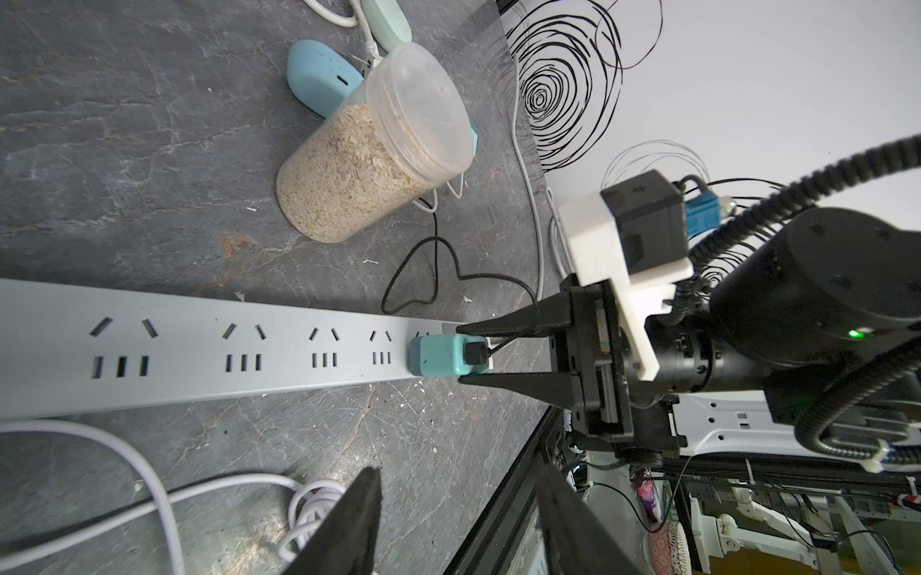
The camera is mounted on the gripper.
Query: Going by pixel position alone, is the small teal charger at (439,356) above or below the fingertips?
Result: In the shot, the small teal charger at (439,356) is above the fingertips.
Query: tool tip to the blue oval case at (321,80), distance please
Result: Close to 10.0 inches.
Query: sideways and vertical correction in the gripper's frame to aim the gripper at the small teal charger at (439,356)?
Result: It's 0.5 inches left and 2.2 inches down in the gripper's frame.
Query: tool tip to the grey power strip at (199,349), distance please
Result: Close to 5.6 inches.
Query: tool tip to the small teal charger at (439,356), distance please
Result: Close to 5.4 inches.
